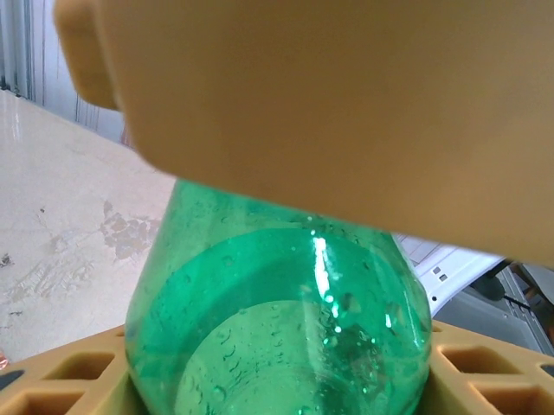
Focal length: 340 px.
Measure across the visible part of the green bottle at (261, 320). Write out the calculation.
True size ≈ 5.9 cm
Endpoints: (136, 289), (428, 363)
Apparent size = √((428 − 136)² + (363 − 289)²) = 301 px
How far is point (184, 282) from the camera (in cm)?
6.1
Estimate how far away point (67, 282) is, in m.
0.424
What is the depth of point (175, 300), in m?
0.061
